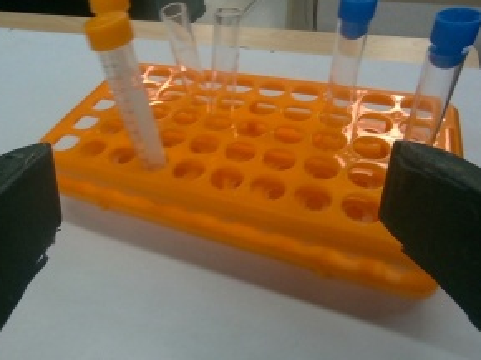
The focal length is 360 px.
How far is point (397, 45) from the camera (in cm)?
41.0
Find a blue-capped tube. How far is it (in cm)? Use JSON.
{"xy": [458, 20], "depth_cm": 13.9}
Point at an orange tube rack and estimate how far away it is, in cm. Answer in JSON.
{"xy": [267, 183], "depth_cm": 18.9}
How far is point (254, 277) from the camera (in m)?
0.202
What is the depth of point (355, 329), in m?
0.175
